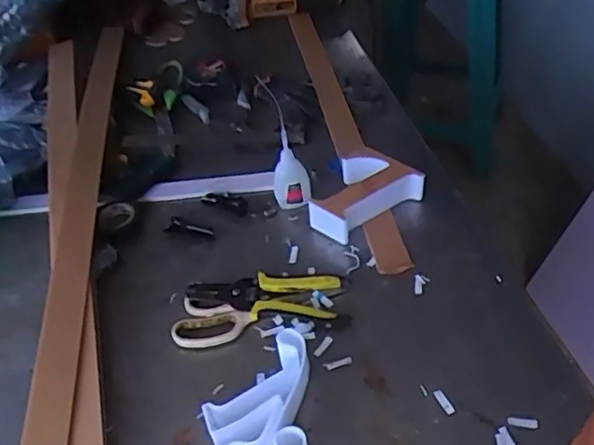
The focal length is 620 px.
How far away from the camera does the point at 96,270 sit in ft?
2.455

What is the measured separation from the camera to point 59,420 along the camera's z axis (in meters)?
0.574

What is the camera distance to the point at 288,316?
2.156 ft

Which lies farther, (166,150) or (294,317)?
(166,150)

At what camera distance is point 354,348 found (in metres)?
0.636

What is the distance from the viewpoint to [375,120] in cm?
89.8

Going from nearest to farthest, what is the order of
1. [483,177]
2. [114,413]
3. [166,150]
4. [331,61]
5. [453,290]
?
[114,413], [453,290], [166,150], [331,61], [483,177]

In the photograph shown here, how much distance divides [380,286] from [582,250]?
35.73 inches

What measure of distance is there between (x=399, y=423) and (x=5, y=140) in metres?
0.705

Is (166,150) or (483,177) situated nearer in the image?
(166,150)

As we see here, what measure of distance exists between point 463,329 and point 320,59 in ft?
2.404

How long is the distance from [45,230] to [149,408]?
0.960 feet

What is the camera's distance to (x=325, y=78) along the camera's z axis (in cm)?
122.5

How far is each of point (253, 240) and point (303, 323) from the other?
151mm

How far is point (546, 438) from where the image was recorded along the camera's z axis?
1.784ft

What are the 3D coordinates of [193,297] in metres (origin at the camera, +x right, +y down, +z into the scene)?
(-0.112, 0.081, 0.679)

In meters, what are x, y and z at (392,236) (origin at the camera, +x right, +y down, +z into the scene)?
(0.114, 0.017, 0.743)

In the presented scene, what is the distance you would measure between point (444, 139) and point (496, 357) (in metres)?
1.383

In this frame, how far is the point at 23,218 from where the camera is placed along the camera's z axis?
2.685 feet

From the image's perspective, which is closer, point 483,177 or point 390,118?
point 390,118

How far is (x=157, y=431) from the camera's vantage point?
59.8 centimetres

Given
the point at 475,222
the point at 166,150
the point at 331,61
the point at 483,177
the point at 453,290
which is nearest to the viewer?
the point at 453,290

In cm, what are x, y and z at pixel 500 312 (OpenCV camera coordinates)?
(21.4, 9.5, 64.9)
